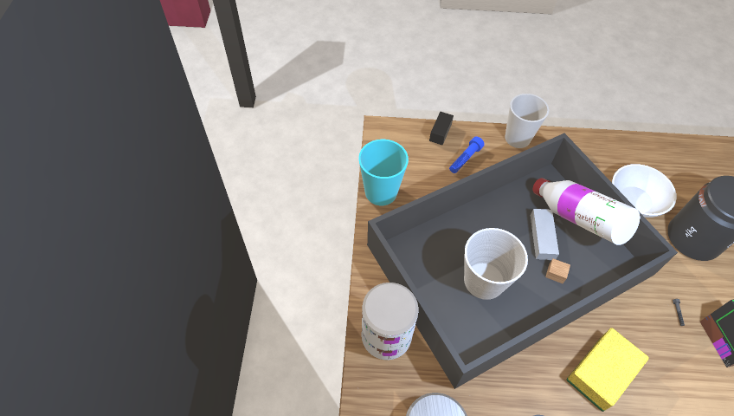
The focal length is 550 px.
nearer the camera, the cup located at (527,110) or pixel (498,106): the cup located at (527,110)
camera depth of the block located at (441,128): 99.2 centimeters
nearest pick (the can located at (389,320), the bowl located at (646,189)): the can
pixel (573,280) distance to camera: 85.7 centimeters
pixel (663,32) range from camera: 240.8 centimeters
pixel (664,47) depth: 235.6 centimeters
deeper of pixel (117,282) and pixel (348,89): pixel (348,89)
